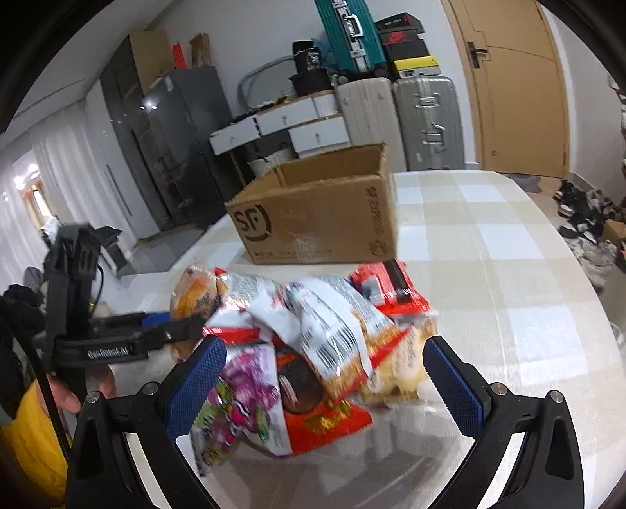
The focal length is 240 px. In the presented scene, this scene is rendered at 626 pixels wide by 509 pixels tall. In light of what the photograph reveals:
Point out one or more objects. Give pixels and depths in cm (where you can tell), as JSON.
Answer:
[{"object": "pale biscuit packet", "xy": [407, 364], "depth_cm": 16.1}, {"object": "purple candy bag", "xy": [242, 395], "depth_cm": 14.3}, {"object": "wooden door", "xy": [520, 98]}, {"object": "red flat packet", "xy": [391, 286], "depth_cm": 20.9}, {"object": "white noodle bag", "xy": [337, 324], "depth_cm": 14.8}]

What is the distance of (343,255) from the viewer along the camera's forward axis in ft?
0.95

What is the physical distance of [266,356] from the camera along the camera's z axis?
180 millimetres

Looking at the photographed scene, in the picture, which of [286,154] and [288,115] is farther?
[286,154]

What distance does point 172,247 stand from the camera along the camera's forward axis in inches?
82.76

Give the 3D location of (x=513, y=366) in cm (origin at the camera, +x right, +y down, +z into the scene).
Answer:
(15.0, 7.6, 13.4)

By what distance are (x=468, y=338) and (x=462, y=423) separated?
132 millimetres

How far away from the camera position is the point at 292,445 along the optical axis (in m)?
0.13

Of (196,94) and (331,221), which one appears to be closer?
(331,221)

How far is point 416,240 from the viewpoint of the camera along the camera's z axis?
29.8 cm

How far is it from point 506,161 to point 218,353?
2224 mm

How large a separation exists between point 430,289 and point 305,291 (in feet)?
0.45

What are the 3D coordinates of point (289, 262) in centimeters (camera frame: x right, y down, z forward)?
(-4.7, -1.2, 33.0)

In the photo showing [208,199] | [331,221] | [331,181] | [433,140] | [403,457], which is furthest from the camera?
[208,199]

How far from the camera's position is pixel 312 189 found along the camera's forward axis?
24.3cm

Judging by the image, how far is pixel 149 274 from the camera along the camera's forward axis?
2.392ft

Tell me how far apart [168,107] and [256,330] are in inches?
85.24

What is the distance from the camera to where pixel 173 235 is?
7.811 ft
